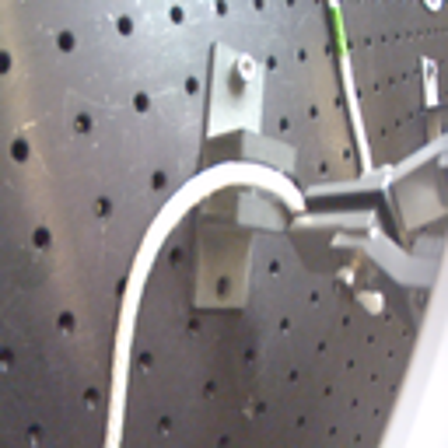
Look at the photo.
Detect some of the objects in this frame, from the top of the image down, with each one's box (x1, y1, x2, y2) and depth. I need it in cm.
metal pegboard: [0, 0, 448, 448], 12.5 cm
white cable: [329, 0, 374, 172], 21.3 cm
gray metal bracket: [192, 42, 294, 312], 13.8 cm
white cable: [105, 161, 304, 448], 12.8 cm

